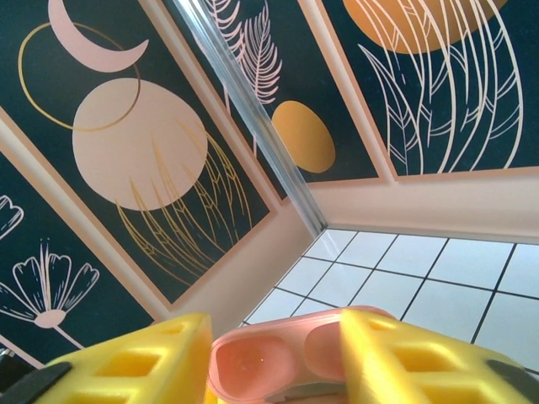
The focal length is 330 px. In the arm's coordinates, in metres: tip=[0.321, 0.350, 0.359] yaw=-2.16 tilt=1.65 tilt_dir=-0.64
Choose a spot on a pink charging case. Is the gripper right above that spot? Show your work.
Pink charging case: pixel (278, 361)
Spot straight below the gripper: (287, 343)
Offset right in the image ≈ -0.006 m
Offset up in the image ≈ 0.002 m
Image right, in the arm's axes = (cos(yaw), sin(yaw)) = (cos(-2.16), sin(-2.16)) = (-0.556, -0.831)
Image up, in the arm's axes = (-sin(yaw), cos(yaw)) = (0.831, -0.556)
Move = offset right * image right + offset up * image up = -0.006 * (-0.556, -0.831) + 0.002 * (0.831, -0.556) = (0.005, 0.004) m
New position = tip + move = (0.321, 0.350) + (0.005, 0.004) = (0.326, 0.354) m
Length of the move = sqrt(0.005^2 + 0.004^2) = 0.006 m
Lined up (within 0.02 m)? 0.006 < 0.02, so yes
